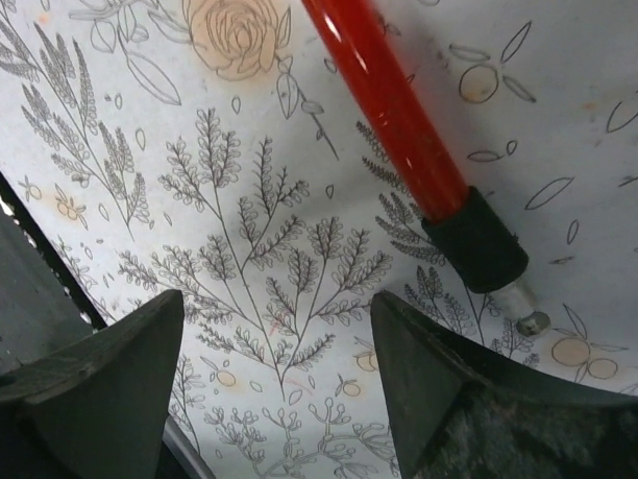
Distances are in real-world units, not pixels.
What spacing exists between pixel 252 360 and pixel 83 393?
0.377 ft

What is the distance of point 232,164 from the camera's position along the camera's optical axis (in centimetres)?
14.1

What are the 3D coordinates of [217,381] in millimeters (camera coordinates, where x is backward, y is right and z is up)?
(-195, -45, -63)

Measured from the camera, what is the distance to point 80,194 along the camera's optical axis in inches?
6.32

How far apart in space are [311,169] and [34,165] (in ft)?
0.348

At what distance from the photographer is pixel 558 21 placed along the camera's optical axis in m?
0.105

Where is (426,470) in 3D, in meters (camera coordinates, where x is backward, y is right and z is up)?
(-0.096, 0.022, -0.048)

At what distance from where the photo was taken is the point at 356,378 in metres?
0.174

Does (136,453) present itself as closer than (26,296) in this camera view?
Yes

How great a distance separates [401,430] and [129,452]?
6.6 cm

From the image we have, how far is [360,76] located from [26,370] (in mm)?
96

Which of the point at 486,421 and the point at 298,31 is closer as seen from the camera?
the point at 486,421

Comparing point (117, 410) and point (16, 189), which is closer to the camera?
point (117, 410)

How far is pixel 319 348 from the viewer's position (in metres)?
0.171

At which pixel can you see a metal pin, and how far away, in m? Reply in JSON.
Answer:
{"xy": [529, 322], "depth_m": 0.146}

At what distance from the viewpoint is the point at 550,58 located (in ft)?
0.359

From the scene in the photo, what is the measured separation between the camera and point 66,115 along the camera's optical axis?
0.145 metres

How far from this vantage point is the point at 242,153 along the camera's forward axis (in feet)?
0.454
